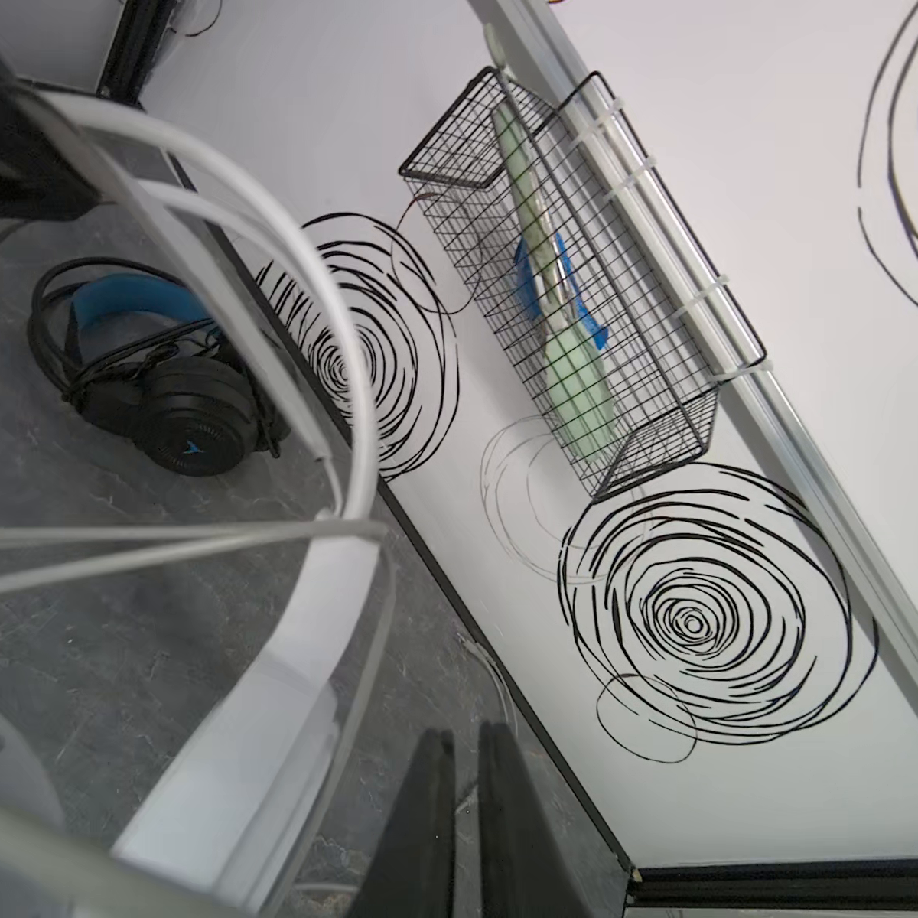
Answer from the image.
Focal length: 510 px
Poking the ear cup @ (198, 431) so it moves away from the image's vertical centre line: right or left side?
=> right
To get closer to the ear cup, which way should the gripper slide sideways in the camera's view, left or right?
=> left
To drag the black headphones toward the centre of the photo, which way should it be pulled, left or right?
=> right
